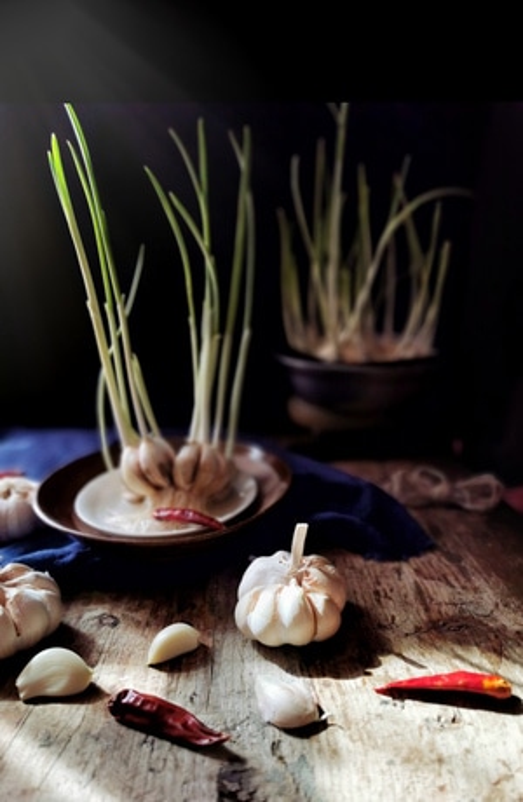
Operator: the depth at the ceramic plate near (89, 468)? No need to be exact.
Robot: 728 mm
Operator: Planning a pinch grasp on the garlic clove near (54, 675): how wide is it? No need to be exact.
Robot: 21 mm
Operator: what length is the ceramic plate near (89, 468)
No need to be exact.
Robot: 143 mm
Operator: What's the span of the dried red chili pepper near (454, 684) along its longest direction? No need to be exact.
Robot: 61 mm
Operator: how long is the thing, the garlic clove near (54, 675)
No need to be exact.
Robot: 34 mm
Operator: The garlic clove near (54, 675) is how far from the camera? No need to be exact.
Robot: 554 mm
